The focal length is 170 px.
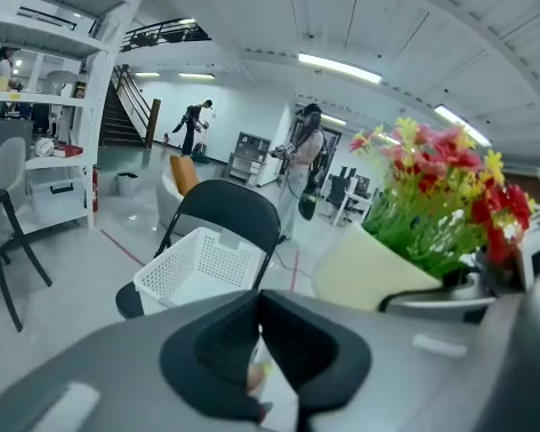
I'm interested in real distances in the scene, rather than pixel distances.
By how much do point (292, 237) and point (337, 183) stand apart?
6.138 ft

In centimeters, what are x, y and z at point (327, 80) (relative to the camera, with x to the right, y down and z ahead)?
(124.1, -279.0, 291.9)

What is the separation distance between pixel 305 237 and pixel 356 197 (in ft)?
4.920

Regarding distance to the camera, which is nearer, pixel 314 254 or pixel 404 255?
pixel 404 255

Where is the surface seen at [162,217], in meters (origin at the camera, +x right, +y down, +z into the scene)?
(-1.009, 0.027, 1.451)

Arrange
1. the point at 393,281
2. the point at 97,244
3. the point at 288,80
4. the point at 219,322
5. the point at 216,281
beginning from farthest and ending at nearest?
the point at 288,80, the point at 97,244, the point at 216,281, the point at 393,281, the point at 219,322

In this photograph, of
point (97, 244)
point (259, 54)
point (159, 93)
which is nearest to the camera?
point (97, 244)

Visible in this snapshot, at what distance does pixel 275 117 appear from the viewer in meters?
3.893

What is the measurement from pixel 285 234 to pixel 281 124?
10.631 ft

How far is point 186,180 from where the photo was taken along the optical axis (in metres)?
1.593

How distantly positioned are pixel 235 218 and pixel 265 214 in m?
0.119

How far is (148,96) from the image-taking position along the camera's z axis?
4.126 meters

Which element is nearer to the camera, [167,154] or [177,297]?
[177,297]

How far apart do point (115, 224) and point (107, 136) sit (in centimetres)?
299.2

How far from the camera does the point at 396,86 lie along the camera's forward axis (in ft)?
6.957

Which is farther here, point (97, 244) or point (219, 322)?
point (97, 244)

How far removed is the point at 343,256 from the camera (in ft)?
0.486

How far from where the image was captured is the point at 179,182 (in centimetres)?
156.8

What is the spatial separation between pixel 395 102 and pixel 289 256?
3.636m

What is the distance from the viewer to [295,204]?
1838mm

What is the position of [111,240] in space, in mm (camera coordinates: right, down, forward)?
(-1263, 220, 1062)

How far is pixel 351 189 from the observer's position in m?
3.272

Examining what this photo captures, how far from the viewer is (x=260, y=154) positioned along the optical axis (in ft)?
13.645
